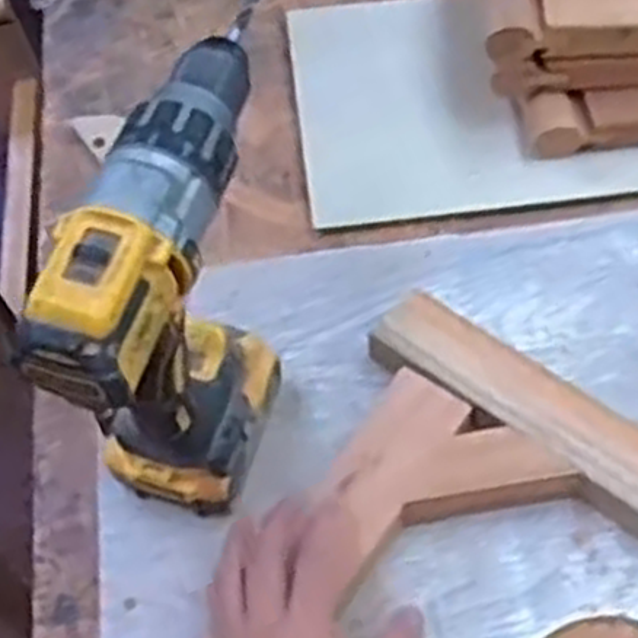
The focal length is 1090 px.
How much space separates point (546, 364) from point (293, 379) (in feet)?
0.56

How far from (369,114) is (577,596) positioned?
455 mm

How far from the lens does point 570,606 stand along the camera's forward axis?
665mm

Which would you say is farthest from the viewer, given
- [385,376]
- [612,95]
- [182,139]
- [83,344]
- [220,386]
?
[612,95]

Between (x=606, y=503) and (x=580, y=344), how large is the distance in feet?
0.39

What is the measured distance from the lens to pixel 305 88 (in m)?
0.95

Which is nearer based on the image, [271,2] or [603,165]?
[603,165]

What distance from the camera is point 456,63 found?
928 millimetres

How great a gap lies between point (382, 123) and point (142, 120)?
43.7cm

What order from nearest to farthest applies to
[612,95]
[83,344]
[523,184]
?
1. [83,344]
2. [612,95]
3. [523,184]

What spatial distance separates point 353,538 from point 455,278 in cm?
22.7

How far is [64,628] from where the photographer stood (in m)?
0.68

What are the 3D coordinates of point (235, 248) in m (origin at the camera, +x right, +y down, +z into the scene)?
(-0.063, -0.053, 0.824)

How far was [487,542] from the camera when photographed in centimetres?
69.1

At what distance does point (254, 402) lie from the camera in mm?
691

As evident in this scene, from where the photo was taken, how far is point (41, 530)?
71.3 centimetres

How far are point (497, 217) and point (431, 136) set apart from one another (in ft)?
0.52

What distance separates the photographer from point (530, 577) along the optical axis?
2.200 ft

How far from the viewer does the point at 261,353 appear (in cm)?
70.4

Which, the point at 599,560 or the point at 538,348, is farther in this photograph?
the point at 538,348

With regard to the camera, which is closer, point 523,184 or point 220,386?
point 220,386

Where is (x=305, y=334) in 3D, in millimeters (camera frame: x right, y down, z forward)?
(-10, 11, 781)

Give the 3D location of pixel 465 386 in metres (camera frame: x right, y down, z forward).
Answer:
(0.092, 0.043, 0.705)
